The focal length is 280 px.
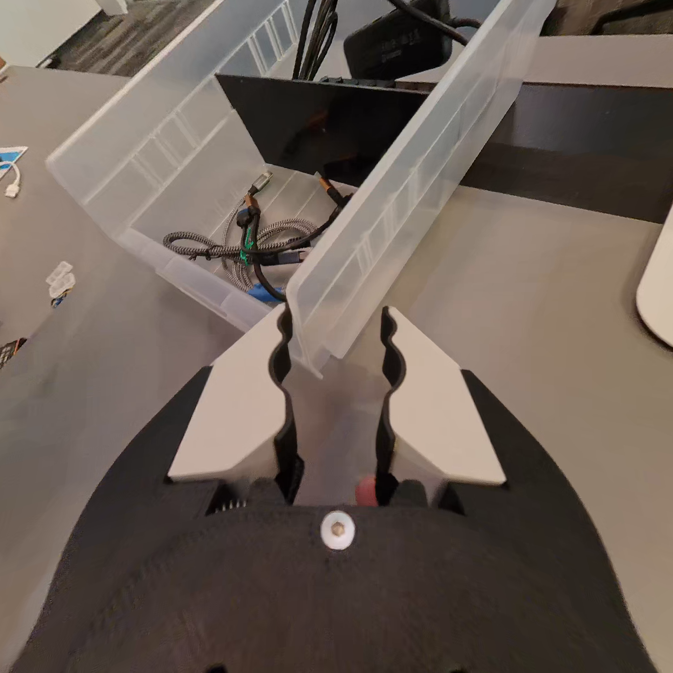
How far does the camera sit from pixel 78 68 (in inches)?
111.04

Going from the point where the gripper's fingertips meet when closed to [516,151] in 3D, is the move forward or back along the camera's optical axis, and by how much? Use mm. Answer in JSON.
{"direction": "forward", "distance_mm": 62}

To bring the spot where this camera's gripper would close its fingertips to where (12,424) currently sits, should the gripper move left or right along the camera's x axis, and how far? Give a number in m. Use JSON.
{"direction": "left", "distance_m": 0.275}

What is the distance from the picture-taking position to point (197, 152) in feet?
0.772

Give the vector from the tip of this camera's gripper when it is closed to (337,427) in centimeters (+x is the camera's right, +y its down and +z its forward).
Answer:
(0.0, 7.0, 1.8)

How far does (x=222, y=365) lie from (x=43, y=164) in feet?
2.620

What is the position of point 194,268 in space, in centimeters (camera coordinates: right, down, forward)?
(-9.0, -4.3, 18.0)

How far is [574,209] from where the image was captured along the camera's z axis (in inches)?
7.28

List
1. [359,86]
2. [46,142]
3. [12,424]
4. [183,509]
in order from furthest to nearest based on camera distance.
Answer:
[46,142] > [12,424] > [359,86] > [183,509]

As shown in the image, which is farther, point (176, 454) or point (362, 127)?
point (362, 127)

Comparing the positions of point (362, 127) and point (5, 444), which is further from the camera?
point (5, 444)

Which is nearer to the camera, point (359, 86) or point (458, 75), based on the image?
point (458, 75)

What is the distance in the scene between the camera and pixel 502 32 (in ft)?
0.427

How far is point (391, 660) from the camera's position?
0.037 metres

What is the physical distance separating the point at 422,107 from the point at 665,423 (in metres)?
0.180

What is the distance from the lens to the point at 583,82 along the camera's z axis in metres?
0.223

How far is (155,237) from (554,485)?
0.946 ft

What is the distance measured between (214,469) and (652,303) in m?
0.217

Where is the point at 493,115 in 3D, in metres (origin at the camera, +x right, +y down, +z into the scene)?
(0.106, -0.149, 0.190)

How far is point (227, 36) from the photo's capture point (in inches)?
8.61

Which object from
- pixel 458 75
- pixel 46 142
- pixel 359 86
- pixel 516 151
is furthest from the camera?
pixel 46 142

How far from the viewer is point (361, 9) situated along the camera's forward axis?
24.9 cm

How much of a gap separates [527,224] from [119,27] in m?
4.960

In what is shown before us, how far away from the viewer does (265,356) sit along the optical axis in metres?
0.097

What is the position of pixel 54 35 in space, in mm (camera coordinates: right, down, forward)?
(-3036, -3240, 3036)

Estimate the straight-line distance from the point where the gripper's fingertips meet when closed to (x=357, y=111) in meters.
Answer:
0.128

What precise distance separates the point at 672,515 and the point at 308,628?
172 millimetres
